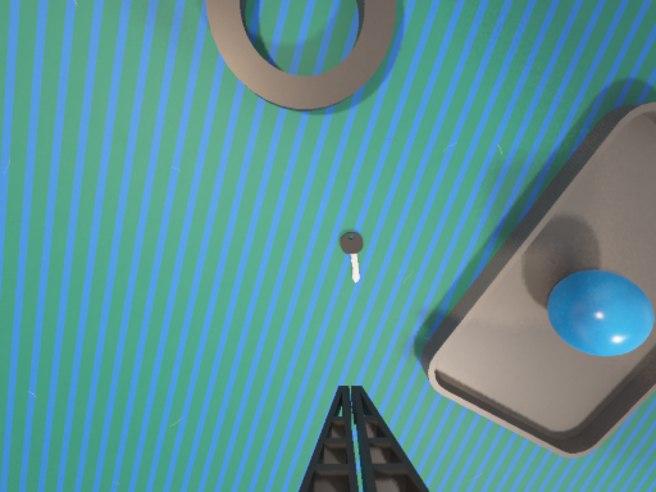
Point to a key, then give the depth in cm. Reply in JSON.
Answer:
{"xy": [352, 250], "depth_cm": 28.6}

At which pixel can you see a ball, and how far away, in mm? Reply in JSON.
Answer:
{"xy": [600, 313], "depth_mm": 253}

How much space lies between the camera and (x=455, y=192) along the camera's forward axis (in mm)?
281

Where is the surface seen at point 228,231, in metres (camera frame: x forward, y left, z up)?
(0.277, 0.078, 0.012)

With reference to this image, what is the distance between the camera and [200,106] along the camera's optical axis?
0.817 ft

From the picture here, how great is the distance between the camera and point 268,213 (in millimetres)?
275

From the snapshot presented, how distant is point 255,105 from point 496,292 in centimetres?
24.9

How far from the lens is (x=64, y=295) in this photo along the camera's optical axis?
0.925ft

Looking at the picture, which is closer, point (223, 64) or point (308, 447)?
point (223, 64)

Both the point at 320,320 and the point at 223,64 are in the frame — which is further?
the point at 320,320

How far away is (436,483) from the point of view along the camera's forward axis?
1.222 feet

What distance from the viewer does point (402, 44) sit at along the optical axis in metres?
0.247

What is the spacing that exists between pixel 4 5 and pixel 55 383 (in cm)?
28.4

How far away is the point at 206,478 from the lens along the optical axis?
1.140 feet

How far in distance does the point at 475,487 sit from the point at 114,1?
20.91 inches

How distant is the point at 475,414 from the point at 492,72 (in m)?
0.307

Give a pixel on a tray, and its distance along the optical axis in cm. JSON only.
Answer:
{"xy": [514, 324], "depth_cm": 31.8}

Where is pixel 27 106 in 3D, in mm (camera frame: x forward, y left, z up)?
(241, 205, 95)

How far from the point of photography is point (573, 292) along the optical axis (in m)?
0.269

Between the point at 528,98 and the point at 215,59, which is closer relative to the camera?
the point at 215,59
